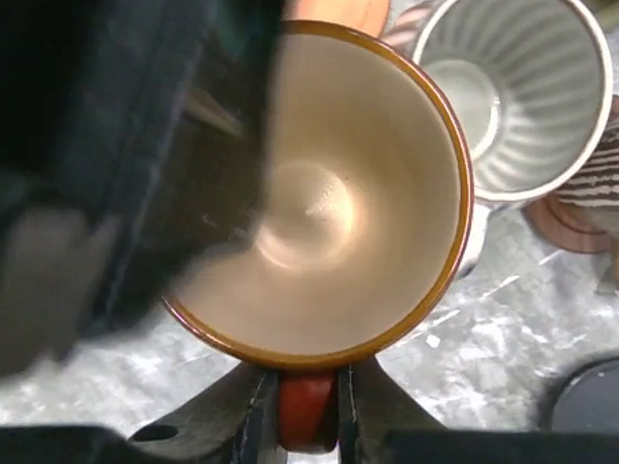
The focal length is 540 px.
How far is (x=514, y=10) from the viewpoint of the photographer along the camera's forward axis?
226 millimetres

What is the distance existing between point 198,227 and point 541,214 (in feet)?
0.850

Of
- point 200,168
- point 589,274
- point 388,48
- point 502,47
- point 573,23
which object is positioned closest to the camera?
point 200,168

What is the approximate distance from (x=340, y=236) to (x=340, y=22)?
188 millimetres

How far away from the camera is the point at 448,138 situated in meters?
0.105

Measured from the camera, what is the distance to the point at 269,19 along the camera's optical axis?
0.078m

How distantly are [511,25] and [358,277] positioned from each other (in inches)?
6.94

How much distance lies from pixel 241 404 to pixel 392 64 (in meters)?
0.069

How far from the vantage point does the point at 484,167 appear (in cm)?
27.9

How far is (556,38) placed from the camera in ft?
0.746

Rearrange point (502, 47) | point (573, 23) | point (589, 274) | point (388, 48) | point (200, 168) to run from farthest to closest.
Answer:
point (589, 274)
point (502, 47)
point (573, 23)
point (388, 48)
point (200, 168)

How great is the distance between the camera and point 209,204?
0.083 m

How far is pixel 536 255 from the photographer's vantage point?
302 mm

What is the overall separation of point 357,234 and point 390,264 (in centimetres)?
1.2

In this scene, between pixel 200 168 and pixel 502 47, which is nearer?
pixel 200 168

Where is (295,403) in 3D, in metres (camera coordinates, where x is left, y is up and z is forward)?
(0.003, -0.035, 0.107)

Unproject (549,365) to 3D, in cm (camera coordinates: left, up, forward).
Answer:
(-14.3, -7.9, 30.8)

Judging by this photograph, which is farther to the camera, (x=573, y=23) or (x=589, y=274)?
(x=589, y=274)

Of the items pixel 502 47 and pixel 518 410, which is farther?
pixel 518 410

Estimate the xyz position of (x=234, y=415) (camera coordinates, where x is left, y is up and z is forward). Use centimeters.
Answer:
(1.1, -2.8, 8.1)

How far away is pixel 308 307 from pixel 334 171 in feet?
0.106

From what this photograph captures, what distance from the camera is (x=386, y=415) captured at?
0.080m

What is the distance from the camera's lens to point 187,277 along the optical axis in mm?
104
